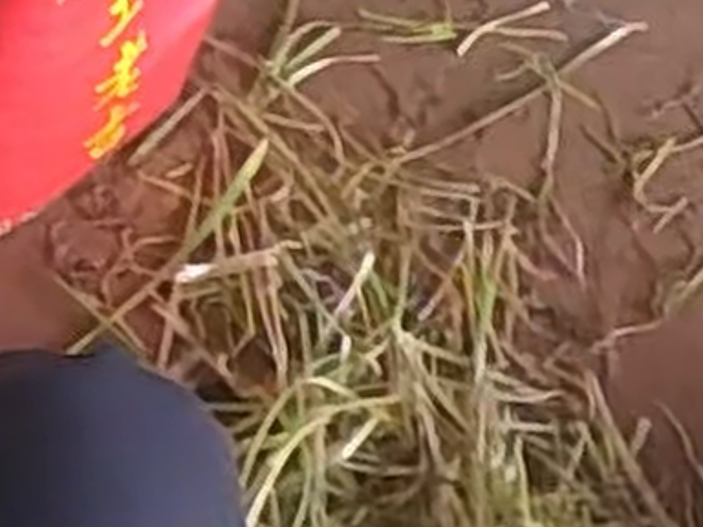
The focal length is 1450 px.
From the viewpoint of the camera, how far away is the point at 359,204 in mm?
1085

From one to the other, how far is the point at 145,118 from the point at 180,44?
0.063m

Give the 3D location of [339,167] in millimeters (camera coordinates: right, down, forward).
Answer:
(-9, -74, 1102)

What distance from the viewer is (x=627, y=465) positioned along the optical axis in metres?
0.979

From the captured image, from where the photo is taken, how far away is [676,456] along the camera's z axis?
3.267ft

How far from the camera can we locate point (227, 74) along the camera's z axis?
3.749 feet

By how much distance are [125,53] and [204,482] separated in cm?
53.8

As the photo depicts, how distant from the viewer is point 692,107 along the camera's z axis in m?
1.175

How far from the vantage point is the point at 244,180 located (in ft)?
3.547

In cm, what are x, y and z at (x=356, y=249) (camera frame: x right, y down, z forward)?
(0.3, -1.0, 105.9)

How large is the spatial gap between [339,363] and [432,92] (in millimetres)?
287

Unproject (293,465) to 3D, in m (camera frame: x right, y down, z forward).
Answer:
(-0.037, 0.129, 0.943)

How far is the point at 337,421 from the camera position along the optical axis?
0.958m

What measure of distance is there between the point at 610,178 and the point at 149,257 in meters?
0.363

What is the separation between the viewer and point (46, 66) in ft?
2.866

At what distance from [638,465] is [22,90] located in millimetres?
473

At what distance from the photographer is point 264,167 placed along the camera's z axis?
3.569ft
